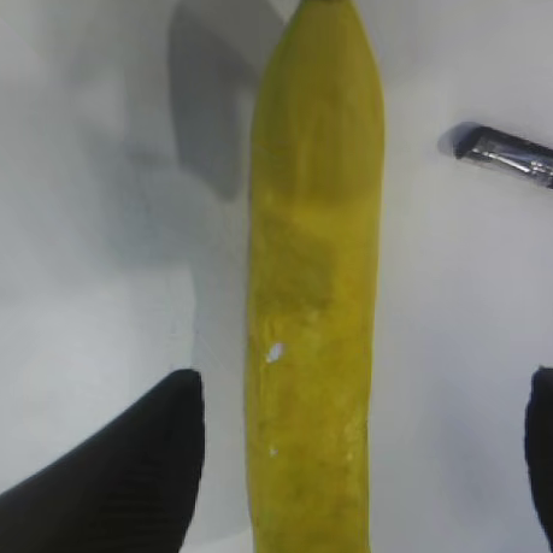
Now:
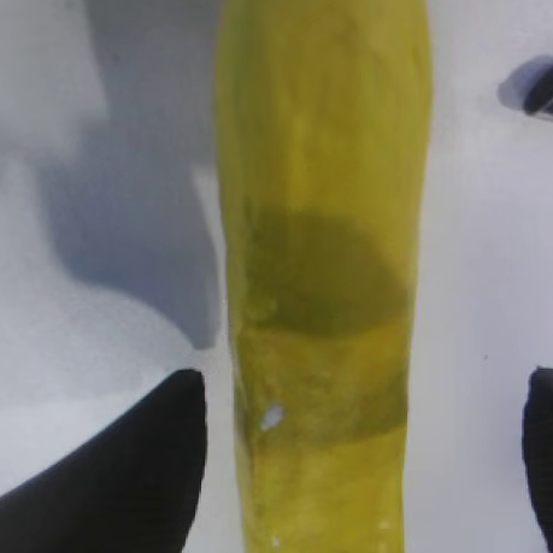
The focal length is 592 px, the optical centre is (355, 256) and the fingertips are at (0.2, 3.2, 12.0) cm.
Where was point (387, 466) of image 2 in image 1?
[356, 398]
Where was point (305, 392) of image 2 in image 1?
[299, 333]
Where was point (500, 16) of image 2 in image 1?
[436, 94]
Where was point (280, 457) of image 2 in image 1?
[279, 384]
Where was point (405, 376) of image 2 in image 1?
[370, 332]
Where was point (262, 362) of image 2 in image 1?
[269, 310]
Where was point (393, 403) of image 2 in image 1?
[360, 350]
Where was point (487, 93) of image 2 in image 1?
[428, 145]
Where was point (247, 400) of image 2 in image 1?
[257, 335]
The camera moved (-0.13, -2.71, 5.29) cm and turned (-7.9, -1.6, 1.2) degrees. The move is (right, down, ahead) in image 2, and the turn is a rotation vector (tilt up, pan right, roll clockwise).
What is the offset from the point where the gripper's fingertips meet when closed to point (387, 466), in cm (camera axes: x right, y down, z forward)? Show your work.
Same point in image 1: (356, 398)
Lens distortion: small
With the camera's turn undone = (356, 398) rotated by (7.9, 1.6, -1.2) degrees = (374, 314)
Parallax in y = 314 − 466 = -152 px
Pixels from centre = 314 − 256 = 58 px
Depth = (focal length × move down − pixels from centre × move ahead) / parallax = (592 × (-2.71) − 58 × 5.29) / (-152) = (-1604.32 − 306.82) / (-152) = -1911.14 / (-152) = 12.6 cm
Right of the camera = (x − centre x) × depth / focal length = (387 − 355) × 12.6 / 592 = 0.7 cm
Down from the camera = (y − centre y) × depth / focal length = (466 − 256) × 12.6 / 592 = 4.5 cm
From the fingertips = (right, down, depth) − fingertips = (0.7, 4.5, 12.6) − (0.2, 3.2, 12.0) = (0.5, 1.3, 0.6) cm
Between the fingers? maybe
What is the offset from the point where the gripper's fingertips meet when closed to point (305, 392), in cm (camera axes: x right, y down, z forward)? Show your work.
Same point in image 1: (299, 333)
Lens distortion: small
With the camera's turn undone = (299, 333) rotated by (7.9, 1.6, -1.2) degrees = (317, 252)
Parallax in y = 252 − 392 = -140 px
Pixels from centre = 252 − 256 = -4 px
Depth = (focal length × move down − pixels from centre × move ahead) / parallax = (592 × (-2.71) − (-4) × 5.29) / (-140) = (-1604.32 − (-21.16)) / (-140) = -1583.16 / (-140) = 11.3 cm
Right of the camera = (x − centre x) × depth / focal length = (305 − 355) × 11.3 / 592 = -1.0 cm
Down from the camera = (y − centre y) × depth / focal length = (392 − 256) × 11.3 / 592 = 2.6 cm
From the fingertips = (right, down, depth) − fingertips = (-1.0, 2.6, 11.3) − (0.2, 3.2, 12.0) = (-1.2, -0.6, -0.7) cm
Between the fingers? yes
